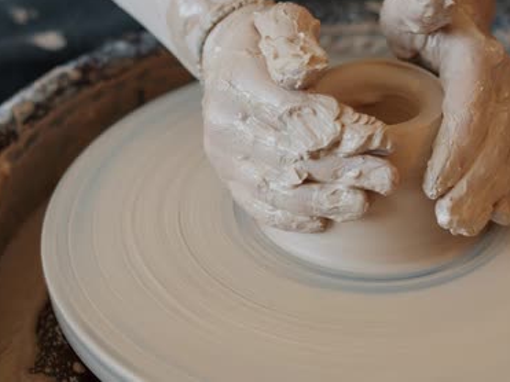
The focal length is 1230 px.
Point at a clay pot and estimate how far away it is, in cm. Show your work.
Location: (406, 208)
Opposite edges: (378, 276), (397, 62)
Span in the image = √((397 − 378)² + (276 − 62)²) = 215 px
Real span ≈ 12.0 cm
Distance from the camera = focal length × real span / span in the image = 1230 × 12.0 / 215 = 68.7 cm
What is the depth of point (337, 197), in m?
0.646
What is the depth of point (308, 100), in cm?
64.2
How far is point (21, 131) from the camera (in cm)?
79.7
